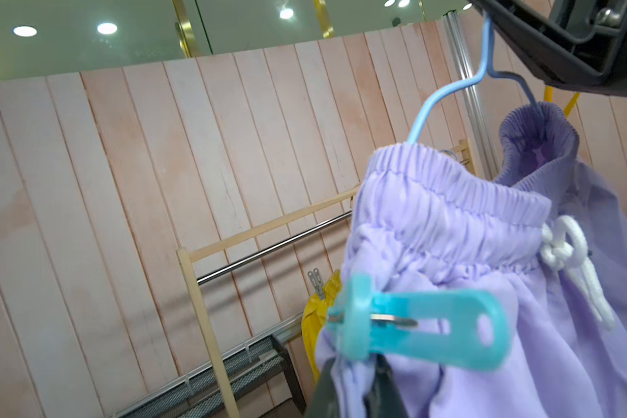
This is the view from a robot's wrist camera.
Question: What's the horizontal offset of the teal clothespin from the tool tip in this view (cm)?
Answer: 0.4 centimetres to the right

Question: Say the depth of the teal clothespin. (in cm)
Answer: roughly 8.4 centimetres

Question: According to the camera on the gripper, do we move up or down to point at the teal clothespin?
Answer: up

